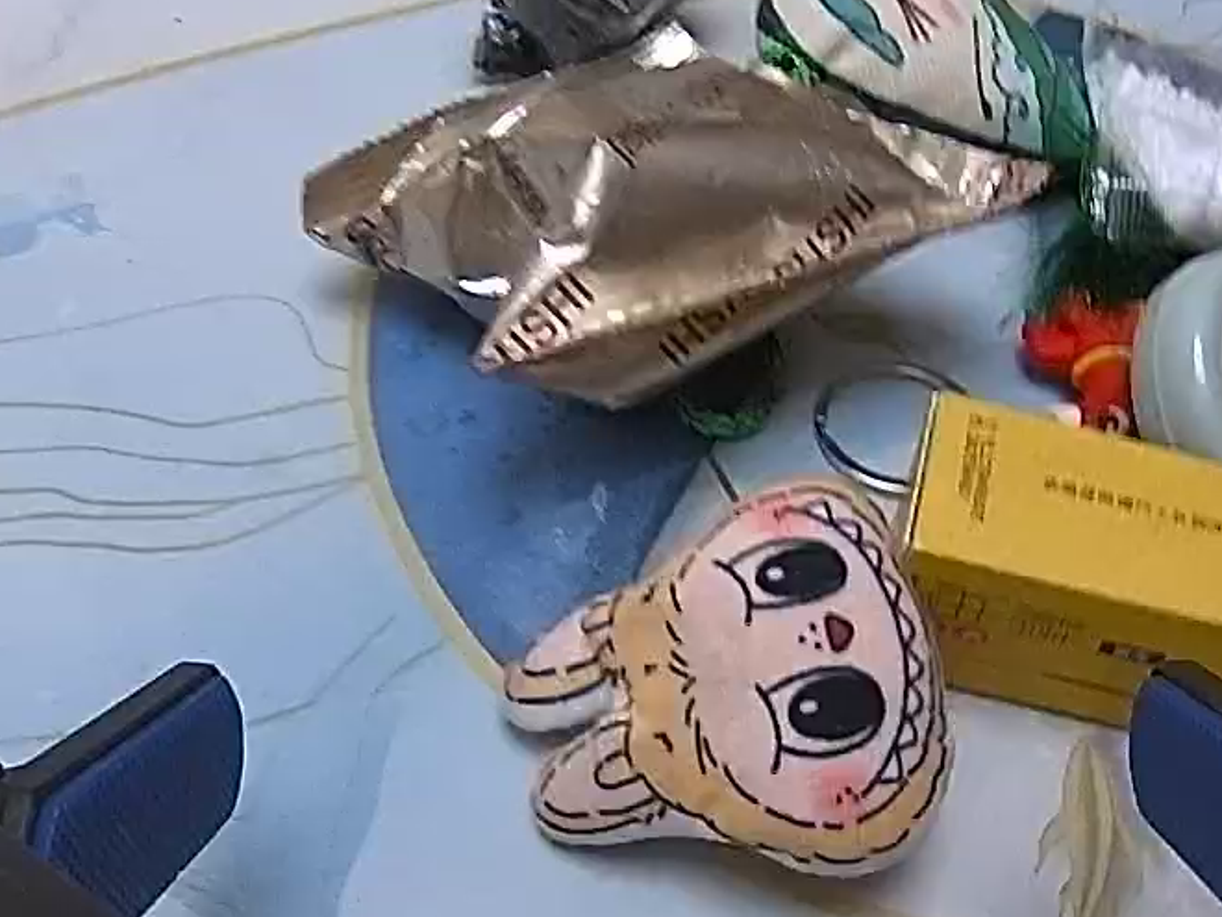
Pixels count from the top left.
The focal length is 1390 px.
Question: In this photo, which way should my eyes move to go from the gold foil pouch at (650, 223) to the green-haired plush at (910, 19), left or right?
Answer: right

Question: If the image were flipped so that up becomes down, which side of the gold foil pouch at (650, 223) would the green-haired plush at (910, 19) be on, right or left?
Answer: right

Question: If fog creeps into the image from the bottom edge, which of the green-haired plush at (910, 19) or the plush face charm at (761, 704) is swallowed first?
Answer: the plush face charm

